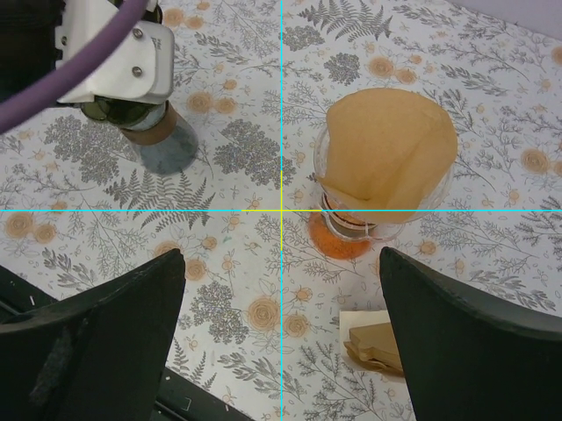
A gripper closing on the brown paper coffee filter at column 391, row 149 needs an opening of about 8.6cm.
